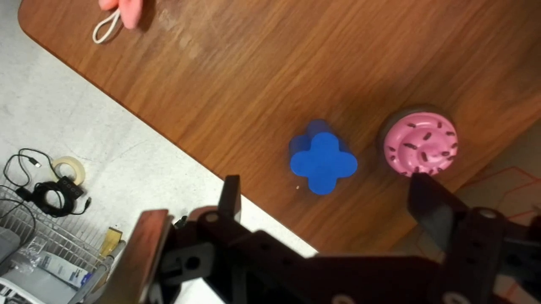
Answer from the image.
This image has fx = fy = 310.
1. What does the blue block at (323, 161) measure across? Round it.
Approx. 3 centimetres
